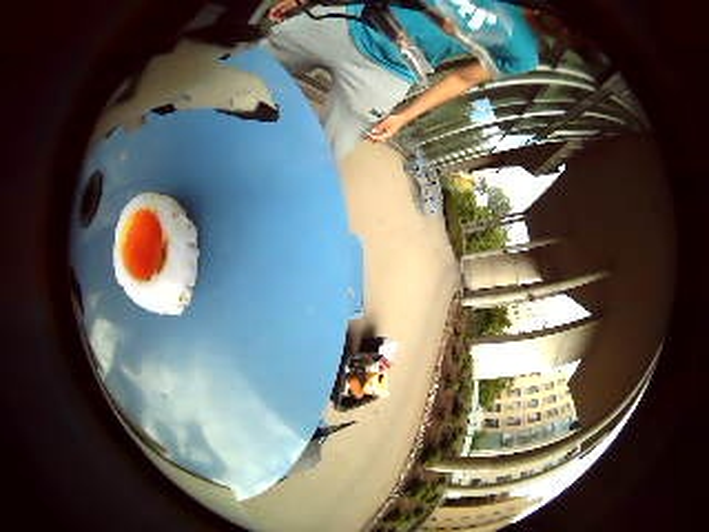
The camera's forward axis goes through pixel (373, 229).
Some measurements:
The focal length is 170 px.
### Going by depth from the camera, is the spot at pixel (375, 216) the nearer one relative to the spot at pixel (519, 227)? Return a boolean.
true

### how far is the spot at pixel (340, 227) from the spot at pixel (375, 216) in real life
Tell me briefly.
Best guess: 174 cm.

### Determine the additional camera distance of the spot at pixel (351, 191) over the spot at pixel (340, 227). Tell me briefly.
Roughly 138 cm farther from the camera.

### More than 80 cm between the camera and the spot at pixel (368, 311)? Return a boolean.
true

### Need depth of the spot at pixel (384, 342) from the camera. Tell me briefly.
135 cm, roughly.

